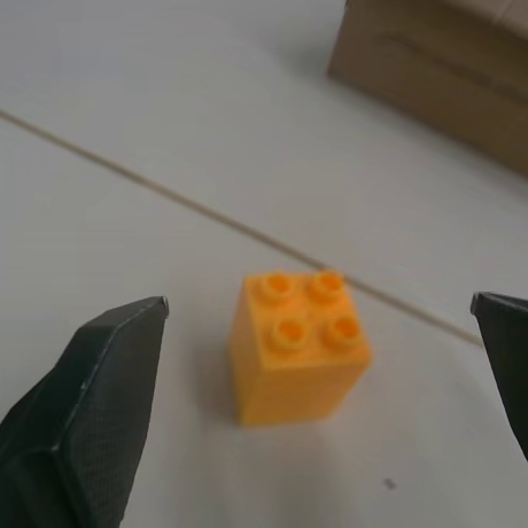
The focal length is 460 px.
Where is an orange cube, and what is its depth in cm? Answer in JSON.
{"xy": [300, 349], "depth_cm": 11.6}
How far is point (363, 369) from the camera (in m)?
0.122
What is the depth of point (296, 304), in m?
0.127
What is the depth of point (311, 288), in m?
0.129
